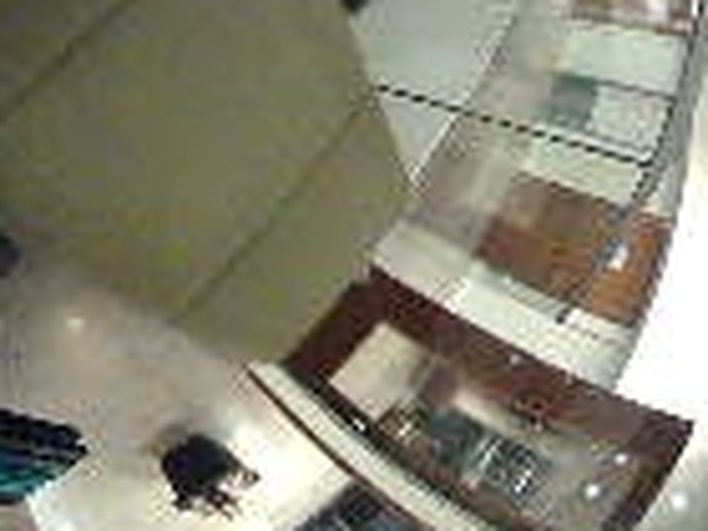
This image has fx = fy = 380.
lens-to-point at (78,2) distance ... 315 mm
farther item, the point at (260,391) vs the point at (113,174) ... The point at (260,391)
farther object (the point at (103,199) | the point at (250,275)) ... The point at (250,275)
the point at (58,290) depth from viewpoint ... 1027 mm
